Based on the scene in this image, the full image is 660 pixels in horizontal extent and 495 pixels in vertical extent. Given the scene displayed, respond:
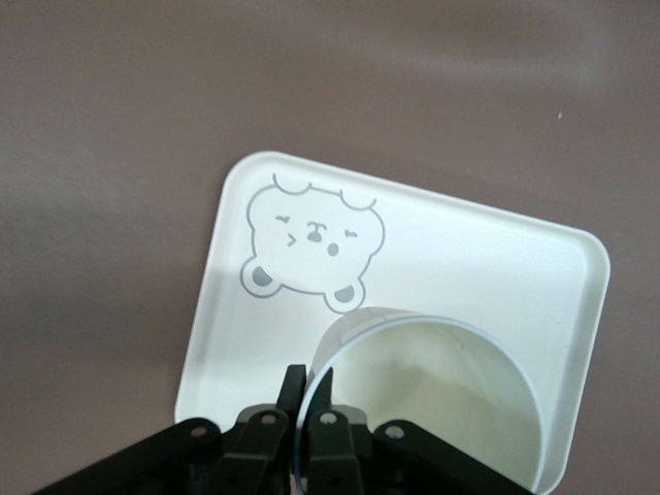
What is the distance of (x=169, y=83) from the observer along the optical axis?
281mm

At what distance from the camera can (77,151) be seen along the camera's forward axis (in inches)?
10.81

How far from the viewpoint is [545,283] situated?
1.056 feet

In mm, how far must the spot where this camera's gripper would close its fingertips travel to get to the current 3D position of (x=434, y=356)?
66

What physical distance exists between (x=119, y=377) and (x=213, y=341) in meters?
0.072

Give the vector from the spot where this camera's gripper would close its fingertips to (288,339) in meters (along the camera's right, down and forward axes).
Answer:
(-0.023, 0.002, 0.129)

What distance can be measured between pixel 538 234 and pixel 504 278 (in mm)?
46

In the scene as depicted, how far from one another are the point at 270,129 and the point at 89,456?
0.876 feet

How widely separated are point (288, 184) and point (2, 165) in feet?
0.632

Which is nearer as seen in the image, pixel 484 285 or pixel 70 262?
pixel 70 262

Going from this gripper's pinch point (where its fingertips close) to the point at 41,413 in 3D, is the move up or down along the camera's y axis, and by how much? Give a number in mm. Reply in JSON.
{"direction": "down", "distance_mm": 50}

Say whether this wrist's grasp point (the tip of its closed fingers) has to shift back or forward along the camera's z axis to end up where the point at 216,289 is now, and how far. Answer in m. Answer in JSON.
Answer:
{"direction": "forward", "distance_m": 0.121}

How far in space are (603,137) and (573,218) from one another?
2.82 inches

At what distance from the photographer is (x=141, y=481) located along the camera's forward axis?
0.312 ft

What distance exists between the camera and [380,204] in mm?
300

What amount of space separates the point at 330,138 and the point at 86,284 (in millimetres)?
203

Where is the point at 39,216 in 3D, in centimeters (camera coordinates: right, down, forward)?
(-20.2, -2.5, 27.2)

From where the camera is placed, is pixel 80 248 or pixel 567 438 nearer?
pixel 80 248

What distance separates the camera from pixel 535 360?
32.4cm

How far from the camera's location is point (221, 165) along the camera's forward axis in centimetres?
28.7

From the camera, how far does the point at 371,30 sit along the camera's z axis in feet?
0.980

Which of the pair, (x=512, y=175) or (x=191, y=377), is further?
(x=512, y=175)

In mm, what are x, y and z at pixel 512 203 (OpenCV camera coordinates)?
(143, -39, 319)

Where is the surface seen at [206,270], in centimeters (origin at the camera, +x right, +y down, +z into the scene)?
(-8.9, 1.3, 28.1)

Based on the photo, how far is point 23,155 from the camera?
27.0cm
